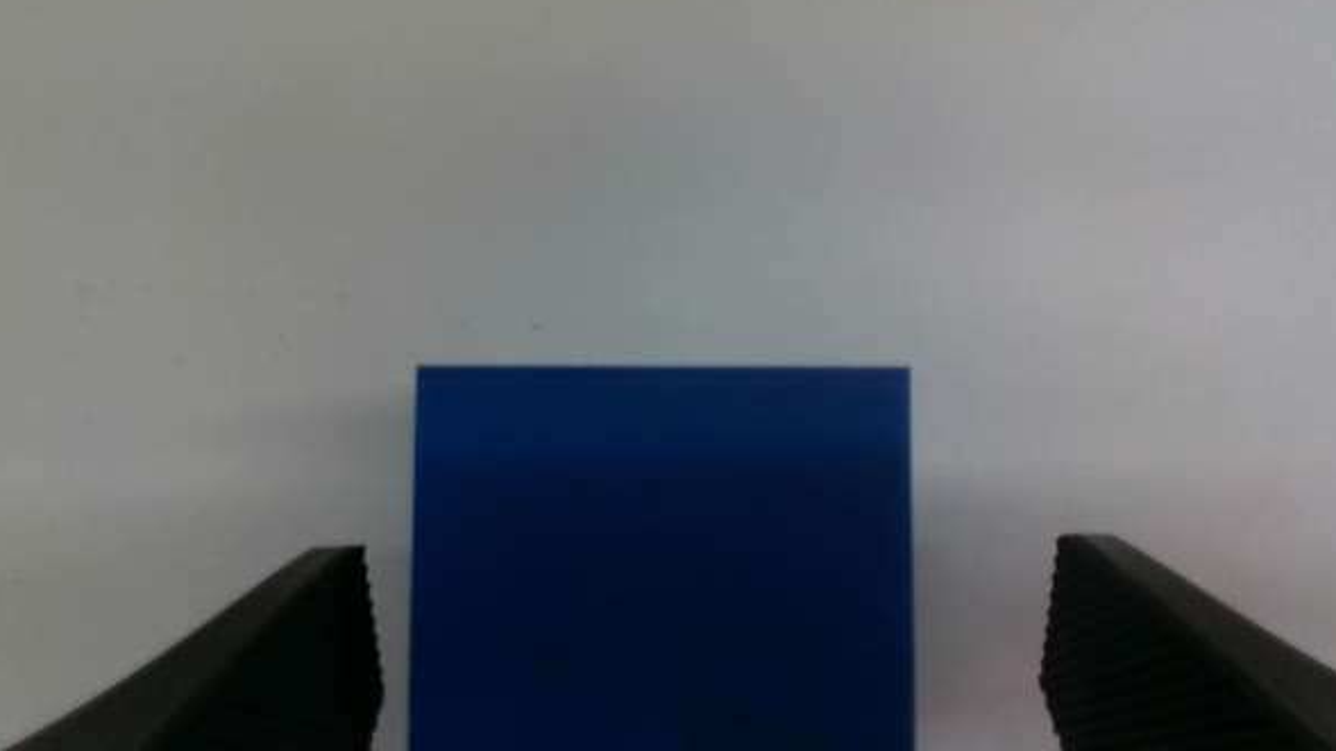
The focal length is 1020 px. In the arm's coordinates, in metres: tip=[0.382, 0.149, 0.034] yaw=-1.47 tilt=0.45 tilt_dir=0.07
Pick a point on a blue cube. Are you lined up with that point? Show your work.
Blue cube: at (661, 547)
Spot straight below the gripper: (725, 624)
Error right in the picture ≈ -0.008 m
Error up in the picture ≈ 0.011 m
Picture right, in the arm's axes = (cos(yaw), sin(yaw)) = (cos(-1.47), sin(-1.47)) = (0.101, -0.995)
Picture up, in the arm's axes = (-sin(yaw), cos(yaw)) = (0.995, 0.101)
Move = error right · picture right + error up · picture up = -0.008 · (0.101, -0.995) + 0.011 · (0.995, 0.101) = (0.010, 0.009) m
Goal = tip + move = (0.382, 0.149) + (0.010, 0.009) = (0.392, 0.158) m
Distance to move = √(0.010² + 0.009²) = 0.013 m
Lined up (within 0.02 m)? 0.013 < 0.02, so yes
